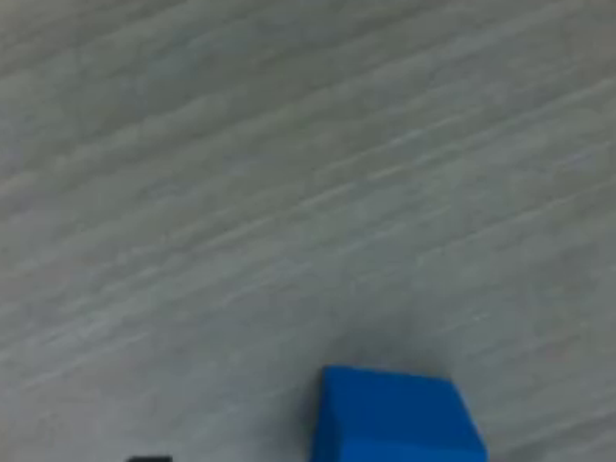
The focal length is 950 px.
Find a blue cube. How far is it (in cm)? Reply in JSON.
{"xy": [397, 445], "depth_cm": 16.0}
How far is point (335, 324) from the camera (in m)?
0.18
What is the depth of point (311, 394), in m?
0.19
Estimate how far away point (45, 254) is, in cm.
17.7
